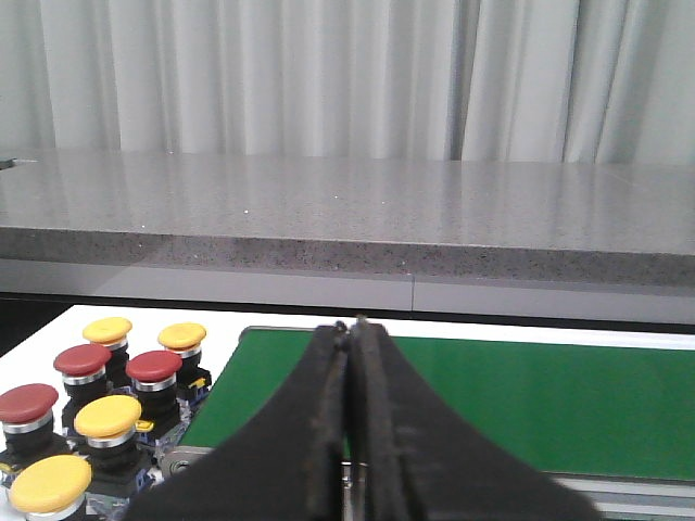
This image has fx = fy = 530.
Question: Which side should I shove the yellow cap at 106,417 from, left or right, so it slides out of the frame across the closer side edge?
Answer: Right

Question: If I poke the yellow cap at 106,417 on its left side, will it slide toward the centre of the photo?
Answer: Yes

